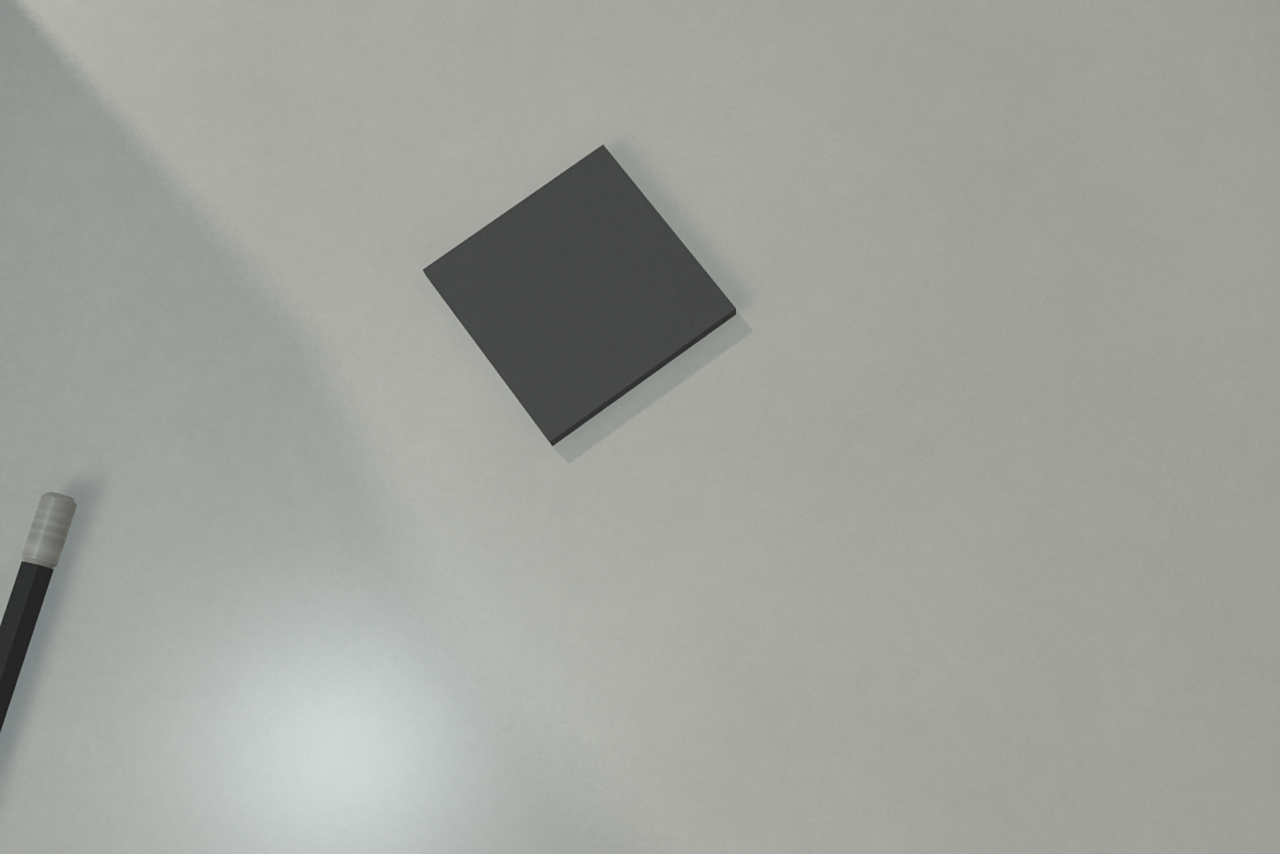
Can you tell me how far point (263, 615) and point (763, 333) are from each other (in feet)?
0.380

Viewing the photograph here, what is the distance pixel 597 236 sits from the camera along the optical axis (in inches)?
11.91

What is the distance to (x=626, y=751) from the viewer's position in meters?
0.277

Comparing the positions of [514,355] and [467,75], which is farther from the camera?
[467,75]

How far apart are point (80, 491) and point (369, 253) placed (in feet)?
0.254

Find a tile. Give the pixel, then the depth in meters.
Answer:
(579, 294), 0.299 meters

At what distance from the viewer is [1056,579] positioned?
281 mm

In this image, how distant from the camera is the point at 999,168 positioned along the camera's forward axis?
304 mm

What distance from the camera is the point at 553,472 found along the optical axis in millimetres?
293

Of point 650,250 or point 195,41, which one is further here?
point 195,41

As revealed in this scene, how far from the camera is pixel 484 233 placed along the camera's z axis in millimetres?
305

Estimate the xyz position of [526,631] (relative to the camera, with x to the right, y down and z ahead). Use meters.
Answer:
(-0.022, 0.040, 0.285)

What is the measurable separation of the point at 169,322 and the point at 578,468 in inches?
3.70

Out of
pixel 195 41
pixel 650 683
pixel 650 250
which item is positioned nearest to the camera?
pixel 650 683

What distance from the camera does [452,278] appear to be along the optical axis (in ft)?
0.992

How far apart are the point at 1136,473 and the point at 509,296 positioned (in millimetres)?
131

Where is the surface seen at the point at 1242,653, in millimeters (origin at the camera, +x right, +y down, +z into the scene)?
(114, 43, 274)

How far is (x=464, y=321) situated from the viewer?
0.299 metres
